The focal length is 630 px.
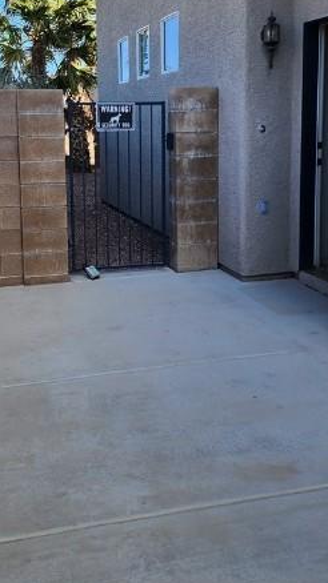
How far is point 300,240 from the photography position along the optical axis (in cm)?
634

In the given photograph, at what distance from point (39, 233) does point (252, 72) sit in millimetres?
2669

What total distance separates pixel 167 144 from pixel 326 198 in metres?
1.76

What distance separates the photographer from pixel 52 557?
2.52m

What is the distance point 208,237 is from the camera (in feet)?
22.8

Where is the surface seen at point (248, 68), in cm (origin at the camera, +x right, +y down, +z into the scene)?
(83, -217, 593)

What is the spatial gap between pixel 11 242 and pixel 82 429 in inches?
130

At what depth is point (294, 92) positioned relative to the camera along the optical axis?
610 cm

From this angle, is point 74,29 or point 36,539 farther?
point 74,29

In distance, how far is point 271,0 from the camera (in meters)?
5.85

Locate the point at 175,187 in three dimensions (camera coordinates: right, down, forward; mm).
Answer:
(123, -1138, 6721)

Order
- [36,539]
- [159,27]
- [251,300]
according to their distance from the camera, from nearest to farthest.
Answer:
[36,539]
[251,300]
[159,27]

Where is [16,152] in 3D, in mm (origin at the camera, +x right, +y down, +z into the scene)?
(-1464, -1385, 6074)

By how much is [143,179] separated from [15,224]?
12.2ft

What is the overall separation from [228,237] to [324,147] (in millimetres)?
1365

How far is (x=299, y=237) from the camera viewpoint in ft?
20.8

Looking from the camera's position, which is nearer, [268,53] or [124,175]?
[268,53]

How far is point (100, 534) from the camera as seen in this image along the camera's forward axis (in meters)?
2.66

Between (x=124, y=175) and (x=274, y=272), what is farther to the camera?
(x=124, y=175)

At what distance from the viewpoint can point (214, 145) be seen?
264 inches

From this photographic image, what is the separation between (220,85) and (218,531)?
4.98m

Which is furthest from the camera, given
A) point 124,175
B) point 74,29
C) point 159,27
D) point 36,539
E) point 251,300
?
point 74,29

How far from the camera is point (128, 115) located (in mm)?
6681
